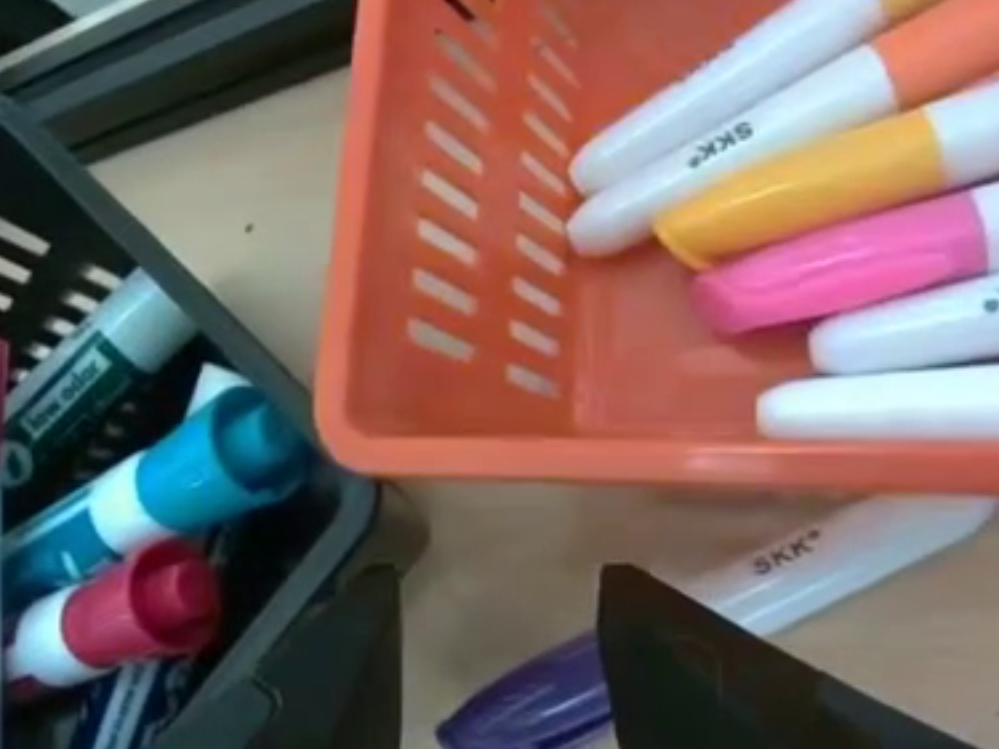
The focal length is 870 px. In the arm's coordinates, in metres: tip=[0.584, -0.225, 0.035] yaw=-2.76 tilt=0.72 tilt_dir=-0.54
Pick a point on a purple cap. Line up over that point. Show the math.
Purple cap: at (536, 715)
Where the gripper would land: (595, 596)
Gap right in the image ≈ -0.007 m
Gap up in the image ≈ -0.019 m
Image right, in the arm's axes = (cos(yaw), sin(yaw)) = (cos(-2.76), sin(-2.76)) = (-0.928, -0.372)
Image up, in the arm's axes = (-sin(yaw), cos(yaw)) = (0.372, -0.928)
Move = gap right * image right + gap up * image up = -0.007 * (-0.928, -0.372) + (-0.019) * (0.372, -0.928) = (-0.001, 0.020) m
New position = tip + move = (0.584, -0.225) + (-0.001, 0.020) = (0.583, -0.205) m
Distance to move = sqrt((-0.001)^2 + 0.020^2) = 0.02002 m
Lined up before the move (within 0.02 m)? 0.02002 >= 0.02, so no
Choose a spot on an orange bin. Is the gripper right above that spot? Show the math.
Orange bin: at (526, 363)
Where the gripper would land: (595, 596)
Gap right in the image ≈ -0.005 m
Gap up in the image ≈ 0.035 m
Image right, in the arm's axes = (cos(yaw), sin(yaw)) = (cos(-2.76), sin(-2.76)) = (-0.928, -0.372)
Image up, in the arm's axes = (-sin(yaw), cos(yaw)) = (0.372, -0.928)
Move = gap right * image right + gap up * image up = -0.005 * (-0.928, -0.372) + 0.035 * (0.372, -0.928) = (0.018, -0.031) m
New position = tip + move = (0.584, -0.225) + (0.018, -0.031) = (0.602, -0.256) m
Distance to move = sqrt(0.018^2 + (-0.031)^2) = 0.036 m
Lined up (within 0.02 m)? 0.036 >= 0.02, so no
